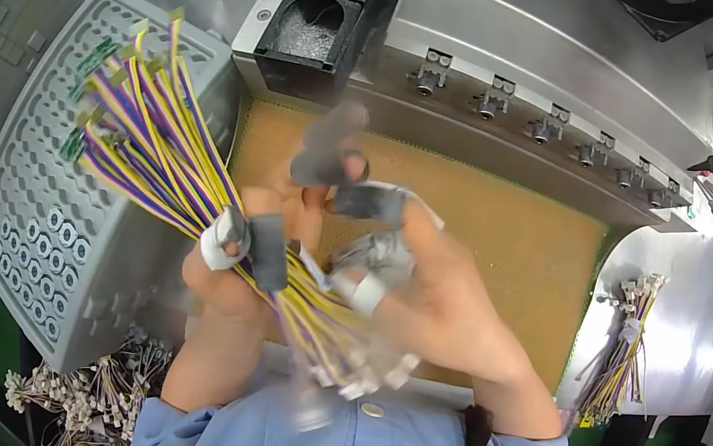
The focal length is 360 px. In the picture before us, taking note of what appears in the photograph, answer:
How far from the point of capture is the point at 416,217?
0.604 ft

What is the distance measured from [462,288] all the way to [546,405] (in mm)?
184

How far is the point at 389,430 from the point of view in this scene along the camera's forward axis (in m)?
0.22

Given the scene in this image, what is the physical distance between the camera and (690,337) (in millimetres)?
445

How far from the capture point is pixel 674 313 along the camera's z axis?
45.4 cm

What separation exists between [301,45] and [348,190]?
0.459ft

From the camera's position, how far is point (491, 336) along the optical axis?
0.19m

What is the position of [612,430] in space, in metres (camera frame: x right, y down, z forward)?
(0.705, 0.578, 0.671)

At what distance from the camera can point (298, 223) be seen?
0.21 m

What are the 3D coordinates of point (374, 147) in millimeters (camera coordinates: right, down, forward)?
(18, -79, 366)

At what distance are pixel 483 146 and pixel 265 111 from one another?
0.23 metres

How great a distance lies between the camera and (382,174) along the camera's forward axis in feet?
1.22

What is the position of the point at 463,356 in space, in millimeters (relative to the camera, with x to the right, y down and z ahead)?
(60, 76, 186)

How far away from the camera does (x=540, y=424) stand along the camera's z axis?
9.63 inches

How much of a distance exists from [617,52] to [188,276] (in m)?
0.42

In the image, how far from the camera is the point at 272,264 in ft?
0.53
